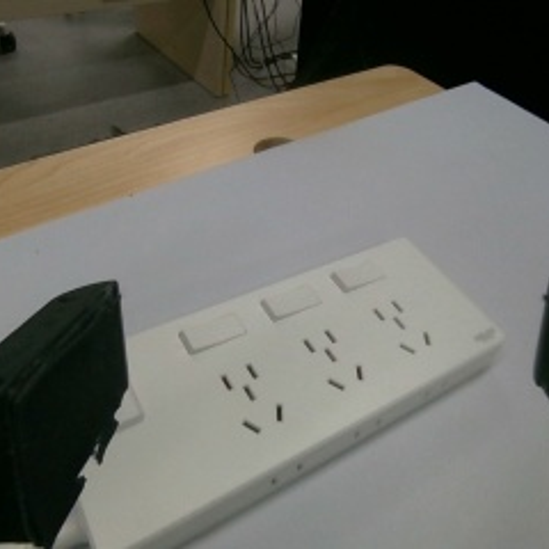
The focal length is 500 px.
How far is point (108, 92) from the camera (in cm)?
165.2
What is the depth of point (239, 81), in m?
1.78
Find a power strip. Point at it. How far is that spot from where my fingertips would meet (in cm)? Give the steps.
Where the fingertips would meet: pixel (319, 307), depth ≈ 11.4 cm
Power strip: pixel (277, 374), depth ≈ 22.4 cm
Forward = object depth − fingertip depth = 22.4 − 11.4 = 11.0 cm
Right of the fingertips ≈ -0.9 cm
Down from the fingertips ≈ 3.7 cm
Total distance = √(forward² + right² + down²) = √(11.0² + (-0.9)² + 3.7²) = 11.6 cm
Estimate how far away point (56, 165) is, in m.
0.38
